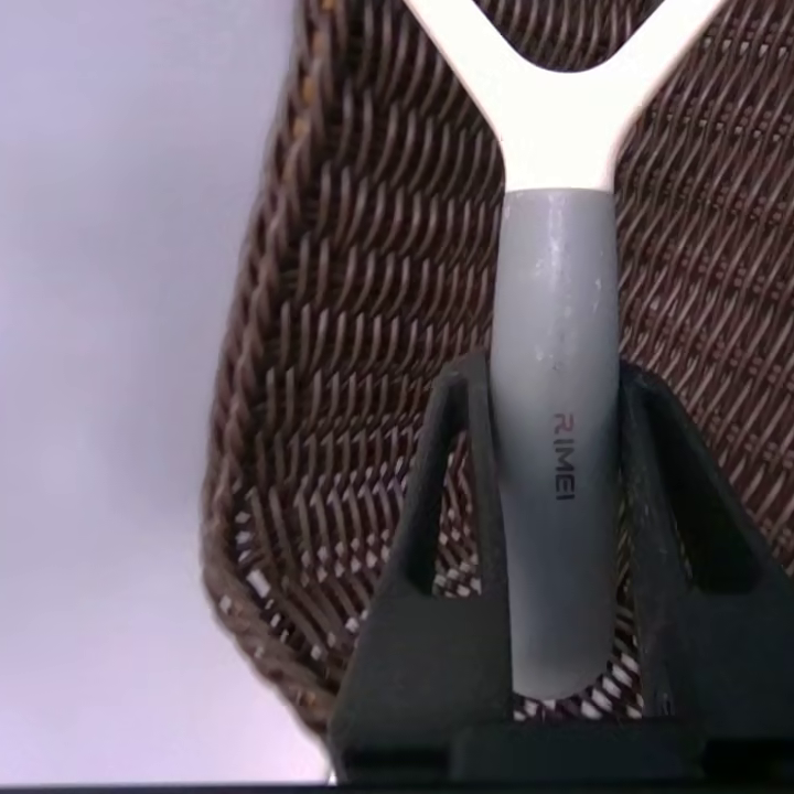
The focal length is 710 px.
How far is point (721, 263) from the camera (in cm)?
21.2
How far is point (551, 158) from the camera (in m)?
0.099
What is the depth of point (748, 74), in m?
0.204
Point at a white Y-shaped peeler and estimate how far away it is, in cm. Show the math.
Position in the image: (557, 275)
Edges: (565, 72), (565, 696)
Size in the image = 696 - 72 = 624 px
True size ~ 9.3 cm
Depth = focal length * true size / size in the image = 710 * 9.3 / 624 = 10.6 cm
